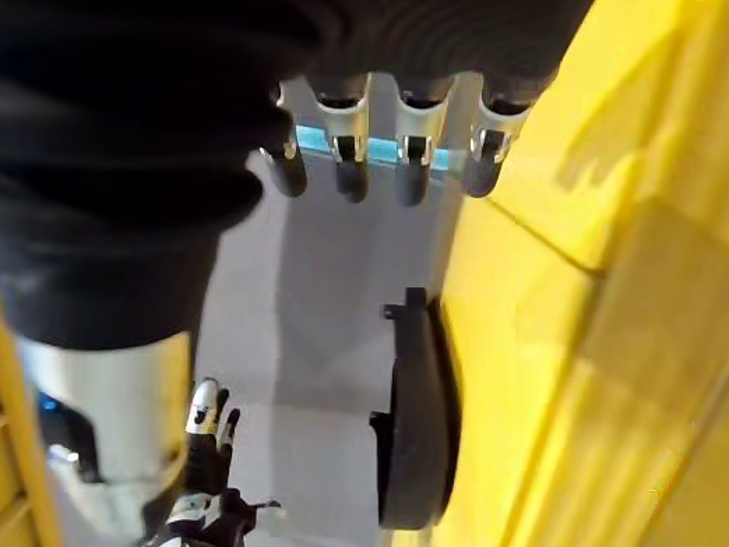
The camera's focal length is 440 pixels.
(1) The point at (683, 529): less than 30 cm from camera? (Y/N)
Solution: Y
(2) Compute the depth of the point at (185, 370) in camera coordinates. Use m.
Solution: about 0.079 m
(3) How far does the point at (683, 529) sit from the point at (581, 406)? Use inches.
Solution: about 2.4 in
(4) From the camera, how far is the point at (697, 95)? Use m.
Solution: about 0.131 m
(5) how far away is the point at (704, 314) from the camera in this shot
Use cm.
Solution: about 14.5 cm
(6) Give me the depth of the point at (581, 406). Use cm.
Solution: about 15.9 cm
